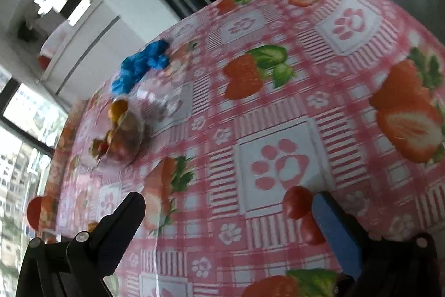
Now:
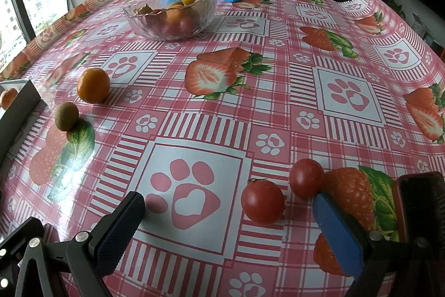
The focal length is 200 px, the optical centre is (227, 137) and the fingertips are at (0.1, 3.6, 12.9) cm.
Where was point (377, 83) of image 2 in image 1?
[325, 108]
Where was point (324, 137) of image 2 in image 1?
[246, 248]
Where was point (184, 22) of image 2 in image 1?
[123, 149]
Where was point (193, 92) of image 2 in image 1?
[148, 228]
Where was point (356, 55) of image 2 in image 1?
[292, 70]
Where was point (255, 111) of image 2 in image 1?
[187, 238]
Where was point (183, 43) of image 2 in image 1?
[134, 164]
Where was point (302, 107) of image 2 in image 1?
[223, 219]
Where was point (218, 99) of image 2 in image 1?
[162, 233]
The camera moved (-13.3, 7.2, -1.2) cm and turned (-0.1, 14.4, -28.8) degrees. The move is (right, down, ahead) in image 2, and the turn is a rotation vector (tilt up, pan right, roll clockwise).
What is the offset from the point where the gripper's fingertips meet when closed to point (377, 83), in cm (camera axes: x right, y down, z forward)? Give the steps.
In image 1: (325, 108)
Lens distortion: too large to triangulate
Estimated depth ≈ 18.1 cm
Right of the camera ≈ 17.8 cm
Down from the camera ≈ -6.4 cm
From the fingertips = (right, down, depth) - fingertips = (17.8, -6.4, 18.1) - (0.1, 3.6, 12.9) = (17.7, -10.0, 5.2) cm
Between the fingers? no
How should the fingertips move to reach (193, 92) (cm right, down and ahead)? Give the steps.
In image 1: (148, 228)
Lens distortion: too large to triangulate
Estimated depth ≈ 16.5 cm
Right of the camera = (x - centre x) × depth / focal length = (193 - 227) × 16.5 / 200 = -2.8 cm
Down from the camera = (y - centre y) × depth / focal length = (92 - 137) × 16.5 / 200 = -3.7 cm
From the fingertips = (right, down, depth) - fingertips = (-2.8, -3.7, 16.5) - (0.1, 3.6, 12.9) = (-2.9, -7.3, 3.6) cm
Between the fingers? no
